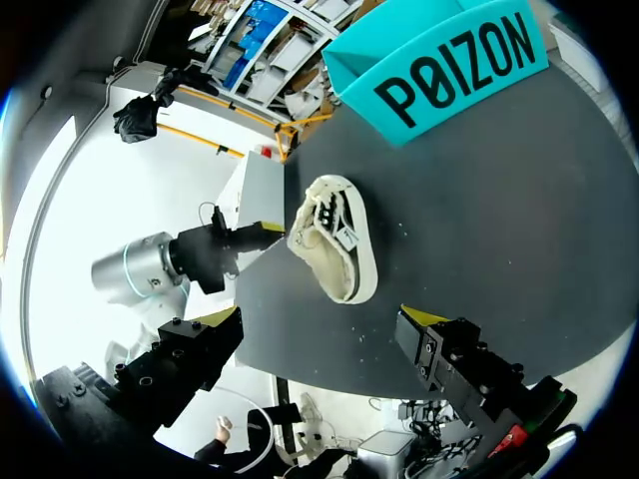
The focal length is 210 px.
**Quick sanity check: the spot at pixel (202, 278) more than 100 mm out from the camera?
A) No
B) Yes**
B

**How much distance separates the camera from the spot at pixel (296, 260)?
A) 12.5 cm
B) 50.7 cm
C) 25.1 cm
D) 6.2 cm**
B

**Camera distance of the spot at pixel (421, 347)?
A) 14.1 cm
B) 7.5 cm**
B

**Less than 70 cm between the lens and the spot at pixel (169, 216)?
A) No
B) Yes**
A

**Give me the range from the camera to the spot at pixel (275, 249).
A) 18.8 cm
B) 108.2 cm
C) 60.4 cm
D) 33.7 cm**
C

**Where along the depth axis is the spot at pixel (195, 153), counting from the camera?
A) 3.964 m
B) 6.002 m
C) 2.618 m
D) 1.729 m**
D

